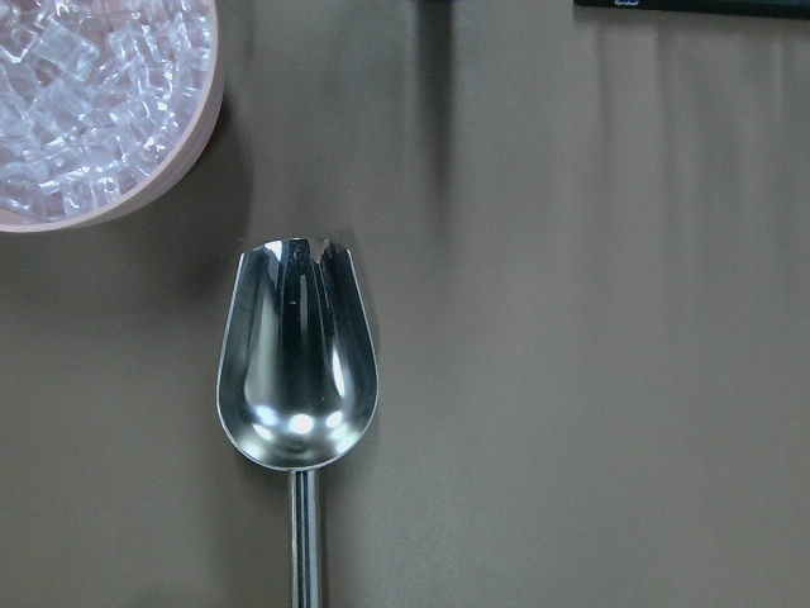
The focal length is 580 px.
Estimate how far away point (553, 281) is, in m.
0.402
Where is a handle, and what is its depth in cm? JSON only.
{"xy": [301, 480], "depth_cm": 35.2}
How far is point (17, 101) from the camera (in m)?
0.339
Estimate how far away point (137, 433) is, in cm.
39.6
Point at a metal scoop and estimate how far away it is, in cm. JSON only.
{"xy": [296, 392], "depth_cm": 36.9}
